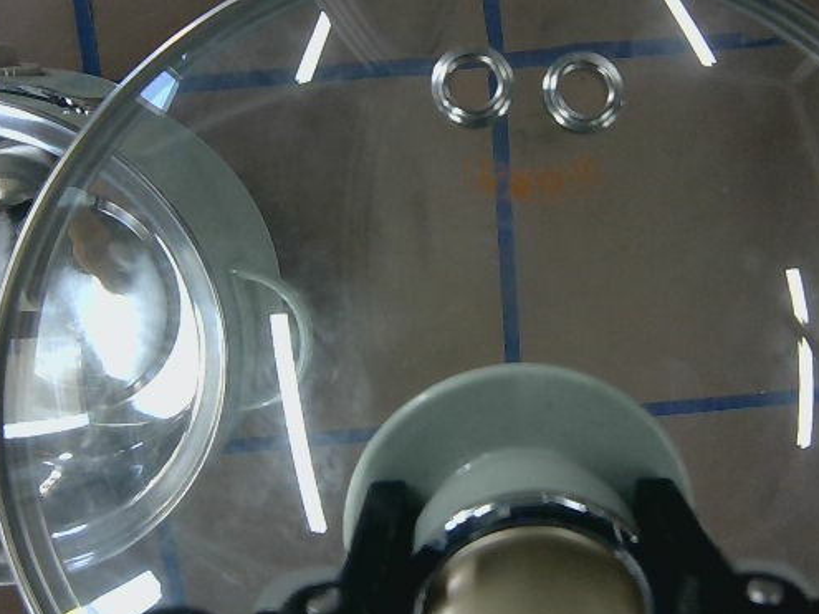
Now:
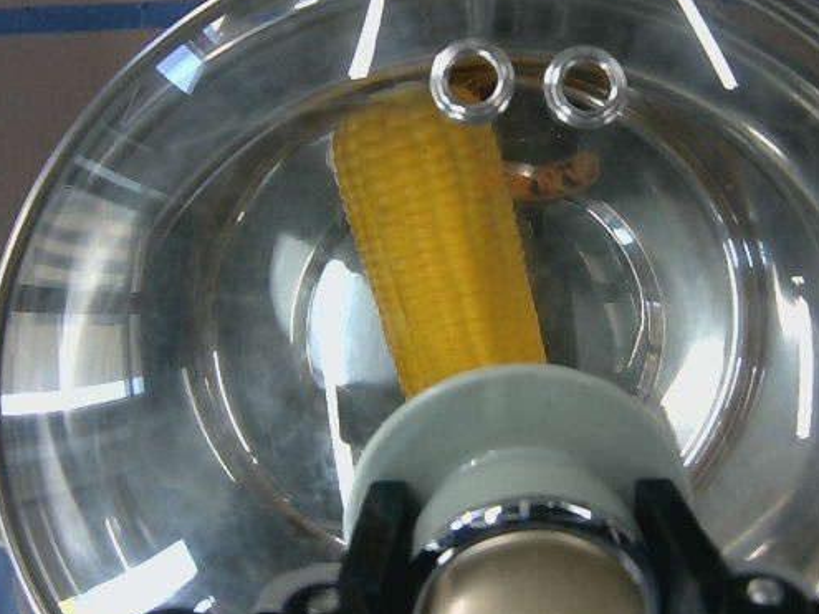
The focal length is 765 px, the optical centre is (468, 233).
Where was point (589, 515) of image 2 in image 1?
moved
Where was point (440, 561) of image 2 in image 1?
moved
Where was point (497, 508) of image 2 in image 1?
moved
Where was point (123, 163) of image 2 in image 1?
out of view
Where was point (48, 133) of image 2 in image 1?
out of view
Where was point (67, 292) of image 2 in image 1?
out of view
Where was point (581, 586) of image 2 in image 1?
moved
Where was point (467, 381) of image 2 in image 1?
moved
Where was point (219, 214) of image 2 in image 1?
out of view
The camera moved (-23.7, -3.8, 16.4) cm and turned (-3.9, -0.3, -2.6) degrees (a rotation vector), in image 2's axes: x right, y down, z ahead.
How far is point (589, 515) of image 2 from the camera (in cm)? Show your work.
In image 1: it moved, so can't triangulate
Depth by eye ≈ 12.5 cm
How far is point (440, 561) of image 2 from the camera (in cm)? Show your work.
In image 1: it moved, so can't triangulate
Depth by eye ≈ 12.2 cm
